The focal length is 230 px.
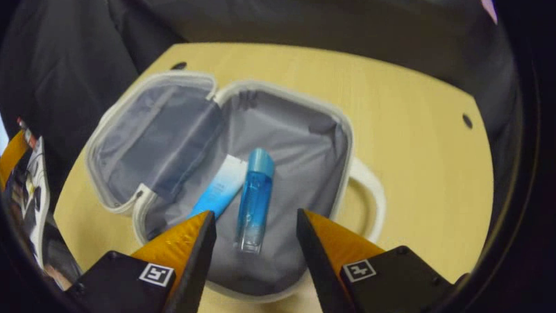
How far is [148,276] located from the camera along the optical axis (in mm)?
66

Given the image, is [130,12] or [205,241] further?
[130,12]

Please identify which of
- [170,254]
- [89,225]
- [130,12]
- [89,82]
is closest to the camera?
[170,254]

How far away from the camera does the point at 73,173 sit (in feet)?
1.130

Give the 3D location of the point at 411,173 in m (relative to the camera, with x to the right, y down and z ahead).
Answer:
(0.229, 0.035, 0.340)

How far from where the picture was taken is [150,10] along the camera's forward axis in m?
0.446

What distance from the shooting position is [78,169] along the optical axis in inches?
13.74

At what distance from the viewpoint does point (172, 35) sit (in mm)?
544

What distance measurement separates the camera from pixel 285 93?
1.023 feet

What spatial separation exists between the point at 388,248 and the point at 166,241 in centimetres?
29.5

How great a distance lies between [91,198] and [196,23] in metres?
0.600

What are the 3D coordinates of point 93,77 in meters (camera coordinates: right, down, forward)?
(-0.643, -0.310, 0.559)

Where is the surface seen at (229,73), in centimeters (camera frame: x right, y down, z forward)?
(-10.5, -21.2, 47.1)

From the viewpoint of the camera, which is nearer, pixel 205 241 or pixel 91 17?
pixel 205 241

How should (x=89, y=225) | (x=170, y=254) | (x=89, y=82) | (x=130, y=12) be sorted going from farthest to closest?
(x=89, y=82) → (x=130, y=12) → (x=89, y=225) → (x=170, y=254)

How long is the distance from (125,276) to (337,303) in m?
0.085

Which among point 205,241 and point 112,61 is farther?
point 112,61

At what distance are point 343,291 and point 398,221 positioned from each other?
0.918ft

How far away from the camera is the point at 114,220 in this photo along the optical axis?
292mm

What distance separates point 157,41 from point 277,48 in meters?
0.380

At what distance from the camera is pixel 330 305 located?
0.078 m

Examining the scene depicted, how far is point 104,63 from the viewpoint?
0.535 m

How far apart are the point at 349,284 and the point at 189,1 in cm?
72.2
